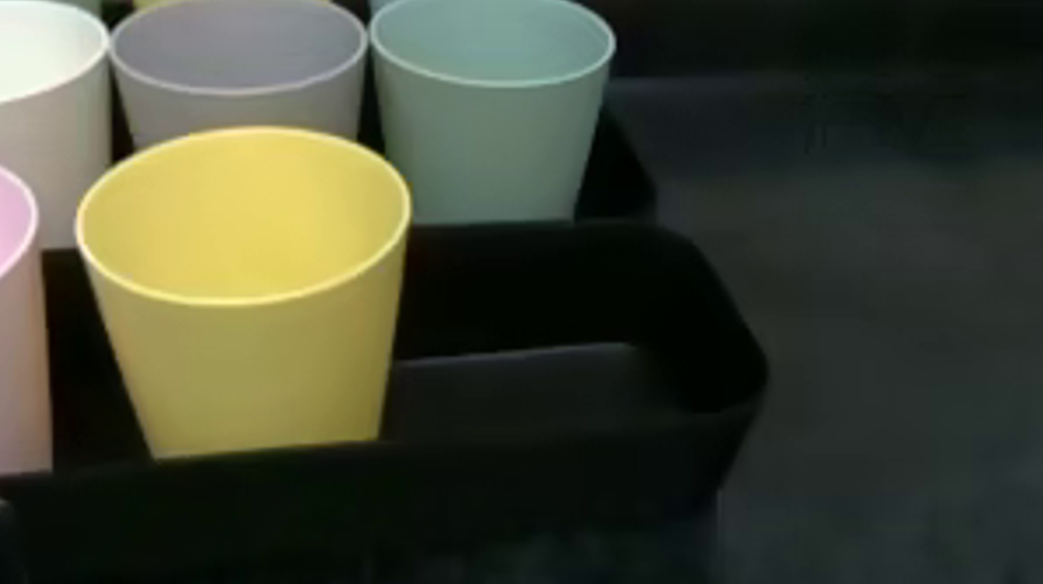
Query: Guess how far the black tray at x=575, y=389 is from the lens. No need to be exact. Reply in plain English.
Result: Depth: 34 cm.
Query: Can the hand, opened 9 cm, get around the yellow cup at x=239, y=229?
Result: yes
